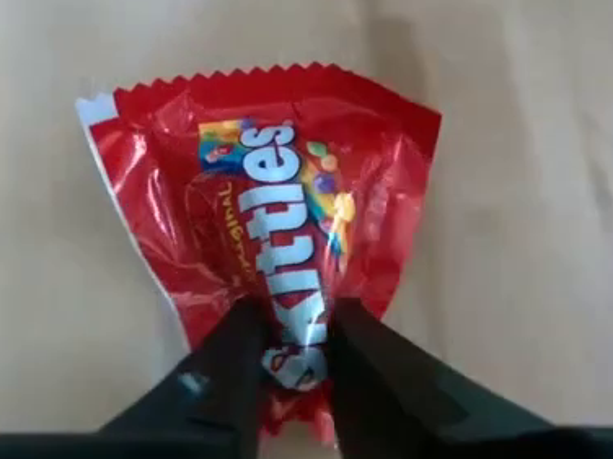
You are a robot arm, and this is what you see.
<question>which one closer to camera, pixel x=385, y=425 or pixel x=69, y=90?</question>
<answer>pixel x=385, y=425</answer>
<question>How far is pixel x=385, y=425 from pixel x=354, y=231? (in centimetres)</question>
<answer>4.2</answer>
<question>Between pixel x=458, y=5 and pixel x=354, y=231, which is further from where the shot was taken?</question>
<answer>pixel x=458, y=5</answer>
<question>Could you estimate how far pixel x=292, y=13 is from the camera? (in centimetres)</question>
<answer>13.3</answer>
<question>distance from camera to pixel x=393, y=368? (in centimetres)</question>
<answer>7.5</answer>
